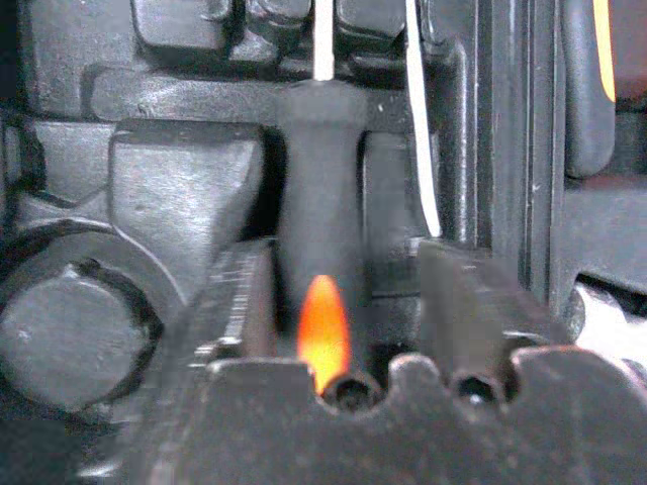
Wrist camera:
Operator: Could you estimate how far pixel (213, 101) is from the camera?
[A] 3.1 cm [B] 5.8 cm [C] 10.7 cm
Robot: C
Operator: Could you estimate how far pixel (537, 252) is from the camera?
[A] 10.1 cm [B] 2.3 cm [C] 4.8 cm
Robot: A
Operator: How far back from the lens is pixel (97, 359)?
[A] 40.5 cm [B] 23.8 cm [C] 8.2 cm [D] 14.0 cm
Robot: C
